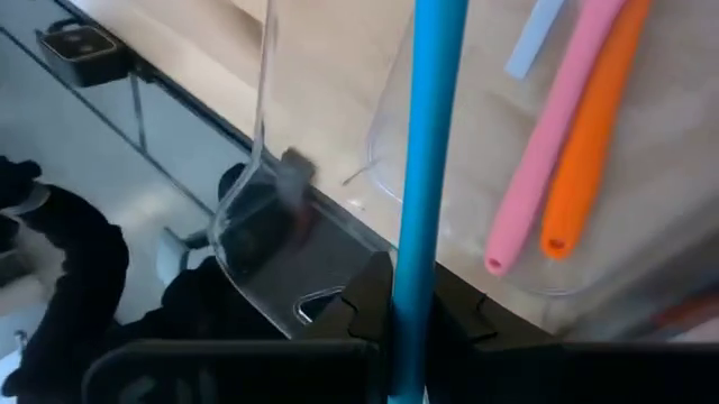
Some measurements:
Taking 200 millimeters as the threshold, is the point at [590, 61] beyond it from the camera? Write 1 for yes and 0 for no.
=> 0
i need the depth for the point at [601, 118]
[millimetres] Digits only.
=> 146
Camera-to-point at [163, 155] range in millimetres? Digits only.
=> 2139
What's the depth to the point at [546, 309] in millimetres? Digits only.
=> 208
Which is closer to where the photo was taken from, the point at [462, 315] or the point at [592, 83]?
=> point at [462, 315]
